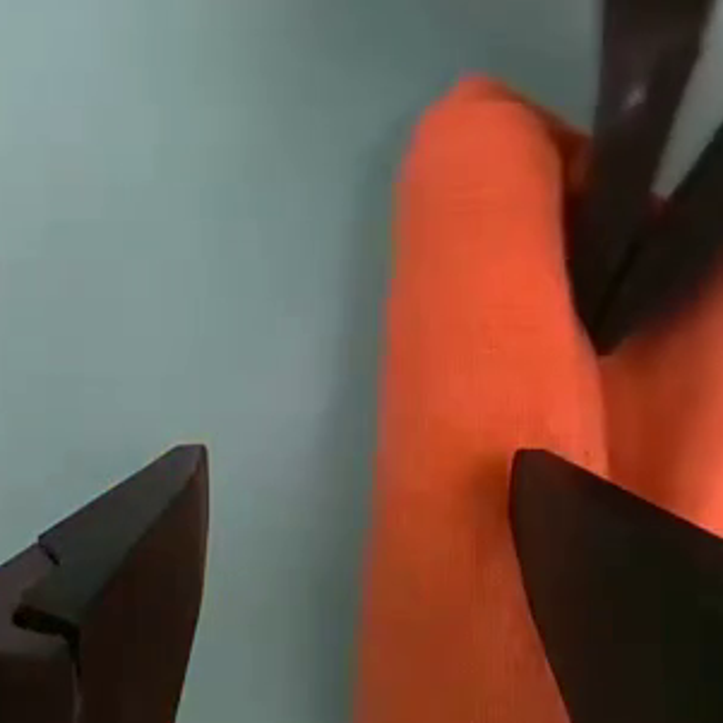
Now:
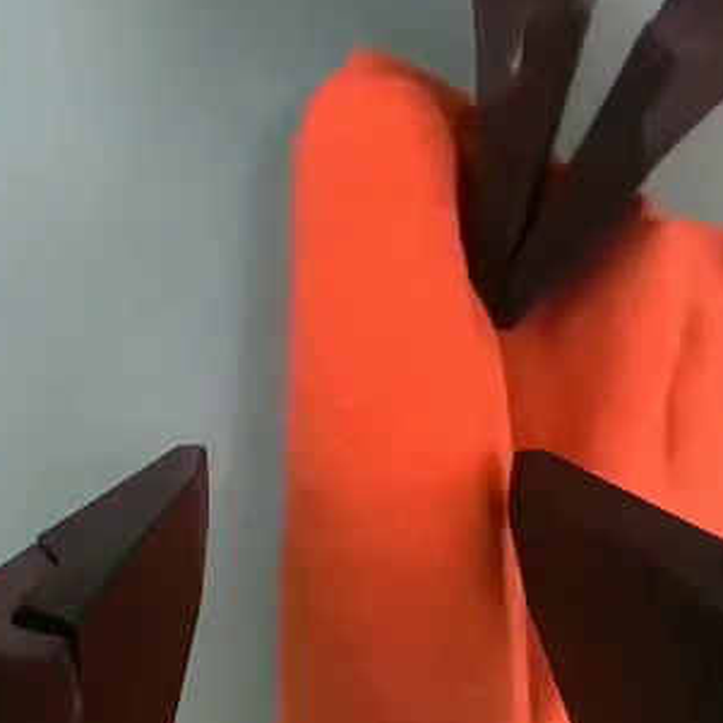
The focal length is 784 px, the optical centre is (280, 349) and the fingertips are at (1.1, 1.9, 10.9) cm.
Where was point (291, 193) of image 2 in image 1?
[395, 215]
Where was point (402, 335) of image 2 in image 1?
[504, 356]
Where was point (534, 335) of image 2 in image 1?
[631, 363]
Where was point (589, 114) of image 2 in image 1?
[694, 151]
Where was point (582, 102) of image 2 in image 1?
[687, 139]
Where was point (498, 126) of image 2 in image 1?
[611, 157]
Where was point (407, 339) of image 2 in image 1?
[509, 361]
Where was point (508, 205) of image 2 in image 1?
[614, 229]
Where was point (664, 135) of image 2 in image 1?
out of view
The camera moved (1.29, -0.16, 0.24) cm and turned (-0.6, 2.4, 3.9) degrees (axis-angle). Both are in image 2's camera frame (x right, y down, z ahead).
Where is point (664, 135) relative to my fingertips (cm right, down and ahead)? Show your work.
Match in image 1: out of view, so can't triangulate
Depth: about 11.9 cm
Right of the camera = (x - centre x) * depth / focal length = (664 - 280) * 11.9 / 784 = 5.8 cm
Down from the camera = (y - centre y) * depth / focal length = (135 - 349) * 11.9 / 784 = -3.2 cm
Offset = (right, down, depth) - fingertips = (5.8, -3.2, 11.9) - (1.1, 1.9, 10.9) = (4.7, -5.1, 1.0) cm
Is that point where the fingertips would close? no
